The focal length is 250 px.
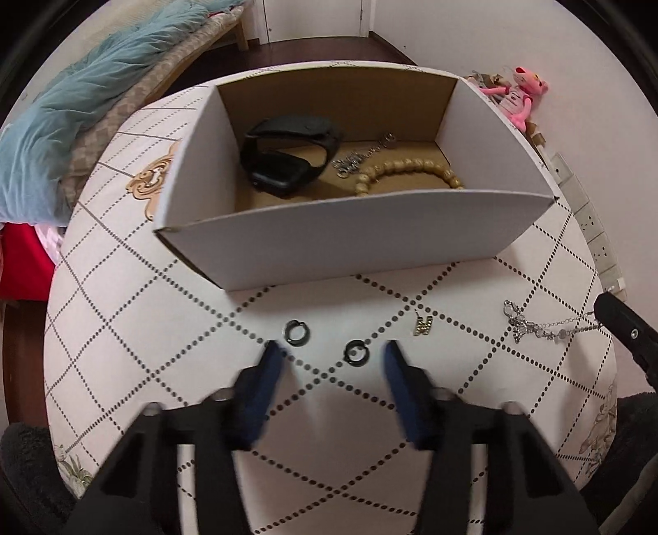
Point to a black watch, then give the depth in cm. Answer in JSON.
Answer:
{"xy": [288, 157], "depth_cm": 16.3}

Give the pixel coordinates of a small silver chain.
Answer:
[362, 154]

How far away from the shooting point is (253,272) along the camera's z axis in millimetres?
118

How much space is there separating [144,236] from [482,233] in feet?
0.741

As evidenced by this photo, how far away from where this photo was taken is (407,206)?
0.083 meters

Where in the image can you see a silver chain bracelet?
(543, 327)

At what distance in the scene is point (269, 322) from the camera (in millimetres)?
132

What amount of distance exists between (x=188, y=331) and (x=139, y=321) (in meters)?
0.043

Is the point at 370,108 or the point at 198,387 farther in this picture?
the point at 370,108

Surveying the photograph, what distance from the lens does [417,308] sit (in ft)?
0.445

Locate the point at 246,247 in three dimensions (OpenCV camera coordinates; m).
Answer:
(-0.033, -0.013, 0.094)

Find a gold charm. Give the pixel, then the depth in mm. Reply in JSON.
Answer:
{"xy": [424, 325], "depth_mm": 131}

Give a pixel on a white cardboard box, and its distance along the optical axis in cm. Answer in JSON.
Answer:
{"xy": [354, 239], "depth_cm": 10.1}

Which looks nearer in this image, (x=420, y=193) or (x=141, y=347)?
(x=420, y=193)

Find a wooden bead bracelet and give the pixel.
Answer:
[411,173]

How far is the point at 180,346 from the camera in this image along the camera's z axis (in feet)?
0.414

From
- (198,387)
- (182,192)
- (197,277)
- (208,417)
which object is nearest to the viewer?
(208,417)

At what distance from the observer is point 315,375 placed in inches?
4.83

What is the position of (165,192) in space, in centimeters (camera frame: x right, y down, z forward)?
(-6.5, -3.4, 7.9)

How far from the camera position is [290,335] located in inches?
5.13

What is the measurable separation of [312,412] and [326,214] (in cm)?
9.5

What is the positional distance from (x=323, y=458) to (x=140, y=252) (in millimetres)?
184

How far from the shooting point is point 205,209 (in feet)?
0.359
